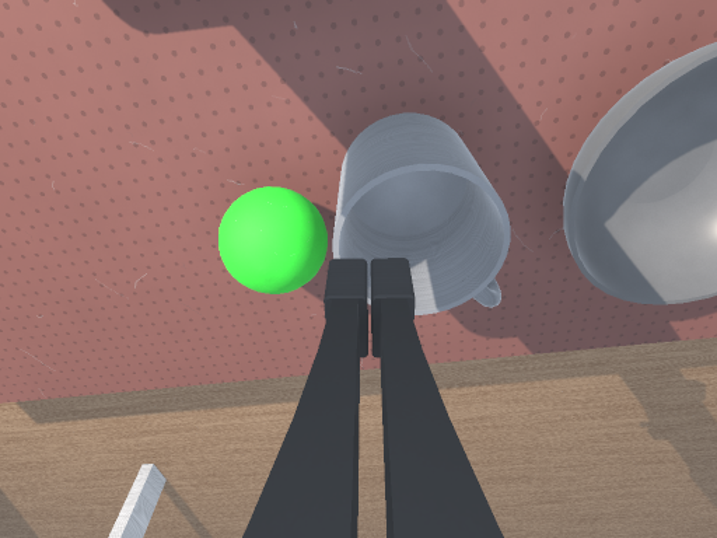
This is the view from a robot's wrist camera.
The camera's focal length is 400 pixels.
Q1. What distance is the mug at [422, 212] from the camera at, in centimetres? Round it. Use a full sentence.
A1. The mug at [422, 212] lies at roughly 27 centimetres from the camera.

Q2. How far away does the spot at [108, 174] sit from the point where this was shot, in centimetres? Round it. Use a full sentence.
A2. The depth of the spot at [108, 174] is 26 centimetres.

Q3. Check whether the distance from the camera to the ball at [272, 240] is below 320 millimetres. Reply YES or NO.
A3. YES

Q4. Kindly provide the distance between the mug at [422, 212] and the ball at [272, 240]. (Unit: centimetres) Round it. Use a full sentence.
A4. The straight-line distance between the mug at [422, 212] and the ball at [272, 240] is 11 centimetres.

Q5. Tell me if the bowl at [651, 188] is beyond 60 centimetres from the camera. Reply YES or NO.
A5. NO

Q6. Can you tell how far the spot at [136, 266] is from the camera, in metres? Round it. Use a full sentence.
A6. Measured from the camera, the spot at [136, 266] is 0.30 metres away.

